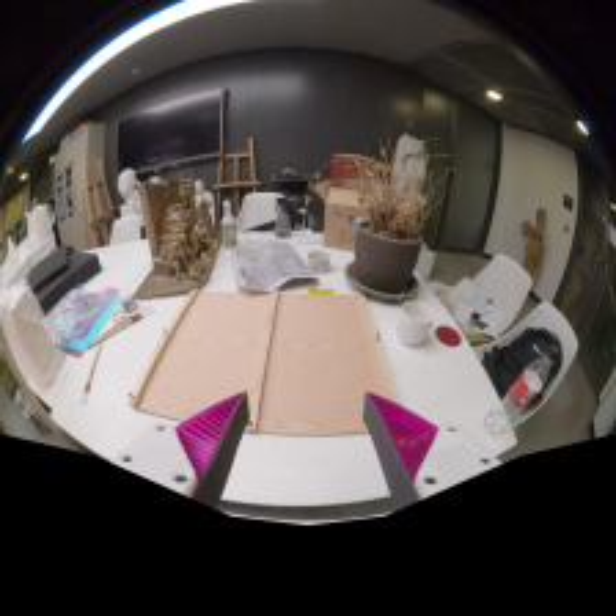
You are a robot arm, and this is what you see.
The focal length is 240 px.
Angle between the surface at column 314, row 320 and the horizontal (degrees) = 2
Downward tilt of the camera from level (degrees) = 36
